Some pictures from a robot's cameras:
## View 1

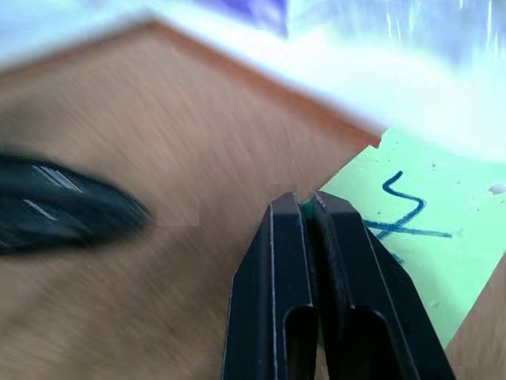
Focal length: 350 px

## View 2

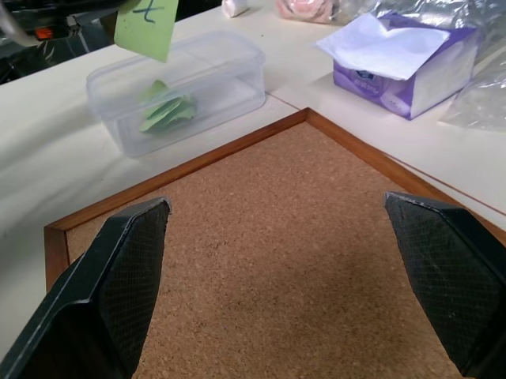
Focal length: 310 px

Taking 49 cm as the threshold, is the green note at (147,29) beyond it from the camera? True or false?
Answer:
false
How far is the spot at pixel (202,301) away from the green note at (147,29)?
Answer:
21.2 cm
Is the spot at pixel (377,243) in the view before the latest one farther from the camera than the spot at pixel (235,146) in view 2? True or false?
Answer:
false
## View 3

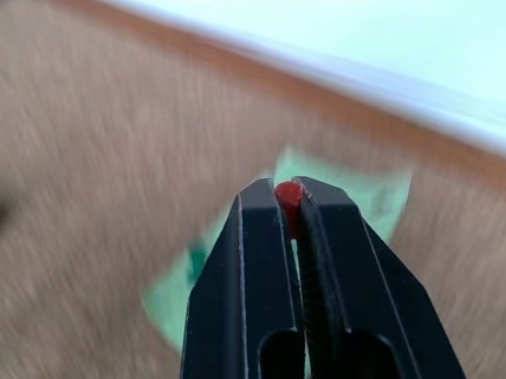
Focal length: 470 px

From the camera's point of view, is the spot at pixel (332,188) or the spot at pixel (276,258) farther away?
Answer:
the spot at pixel (332,188)
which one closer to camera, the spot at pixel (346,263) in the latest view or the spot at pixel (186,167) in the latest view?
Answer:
the spot at pixel (346,263) in the latest view
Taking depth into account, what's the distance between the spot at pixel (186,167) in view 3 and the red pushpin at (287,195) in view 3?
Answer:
8.8 cm
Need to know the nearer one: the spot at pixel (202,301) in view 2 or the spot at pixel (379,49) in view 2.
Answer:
the spot at pixel (202,301) in view 2
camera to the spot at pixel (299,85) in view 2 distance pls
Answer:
41.3 cm
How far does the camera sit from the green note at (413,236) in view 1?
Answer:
11.3 cm
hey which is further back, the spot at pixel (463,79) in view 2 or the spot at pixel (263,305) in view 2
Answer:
the spot at pixel (463,79) in view 2
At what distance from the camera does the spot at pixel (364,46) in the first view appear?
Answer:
26.4 cm
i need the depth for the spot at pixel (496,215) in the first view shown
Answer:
12.5 cm
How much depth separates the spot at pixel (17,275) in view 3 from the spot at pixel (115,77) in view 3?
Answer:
6.6 cm
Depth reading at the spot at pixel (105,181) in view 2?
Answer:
33.0 cm
